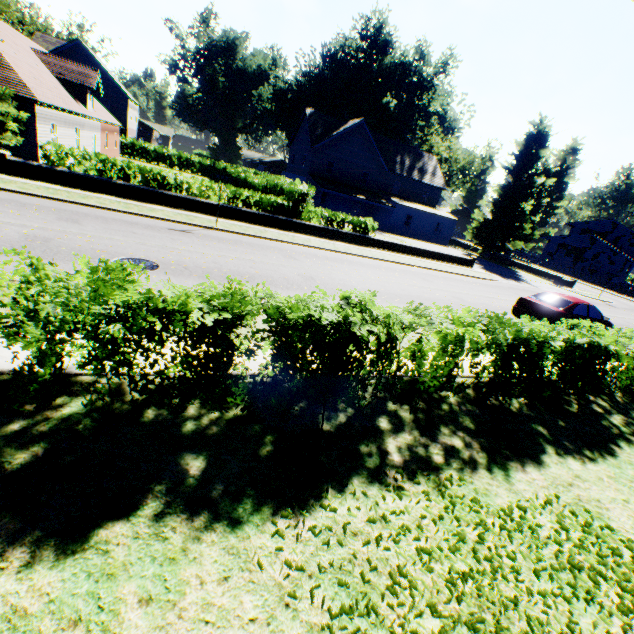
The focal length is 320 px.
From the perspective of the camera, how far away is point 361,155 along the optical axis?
3963 centimetres

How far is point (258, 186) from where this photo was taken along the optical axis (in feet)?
89.5

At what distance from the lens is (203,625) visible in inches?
99.0

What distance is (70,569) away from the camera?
8.60ft

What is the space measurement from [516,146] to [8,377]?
155 feet

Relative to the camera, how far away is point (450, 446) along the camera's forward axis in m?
5.24

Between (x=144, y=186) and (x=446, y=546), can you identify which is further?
(x=144, y=186)

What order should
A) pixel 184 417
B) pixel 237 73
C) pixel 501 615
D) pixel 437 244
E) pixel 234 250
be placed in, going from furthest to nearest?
pixel 237 73 → pixel 437 244 → pixel 234 250 → pixel 184 417 → pixel 501 615

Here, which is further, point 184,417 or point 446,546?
point 184,417

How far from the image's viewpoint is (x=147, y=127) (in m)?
68.4

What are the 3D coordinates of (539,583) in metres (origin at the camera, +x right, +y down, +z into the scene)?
(2.44, 2.92, 3.51)

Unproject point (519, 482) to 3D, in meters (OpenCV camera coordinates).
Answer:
(3.09, 2.52, 4.87)

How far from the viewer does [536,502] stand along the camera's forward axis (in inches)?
181

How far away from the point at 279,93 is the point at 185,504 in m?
64.2

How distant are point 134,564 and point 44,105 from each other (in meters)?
23.1

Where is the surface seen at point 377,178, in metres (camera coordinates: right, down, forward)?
(7.89, -18.08, 41.63)

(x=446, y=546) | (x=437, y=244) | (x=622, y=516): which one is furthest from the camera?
(x=437, y=244)

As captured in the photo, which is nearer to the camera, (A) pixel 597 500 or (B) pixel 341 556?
(B) pixel 341 556

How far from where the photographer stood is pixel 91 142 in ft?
89.2

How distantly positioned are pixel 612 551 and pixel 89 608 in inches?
227

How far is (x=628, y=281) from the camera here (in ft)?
213

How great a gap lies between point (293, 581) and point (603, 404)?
939 centimetres

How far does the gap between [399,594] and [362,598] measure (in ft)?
1.32
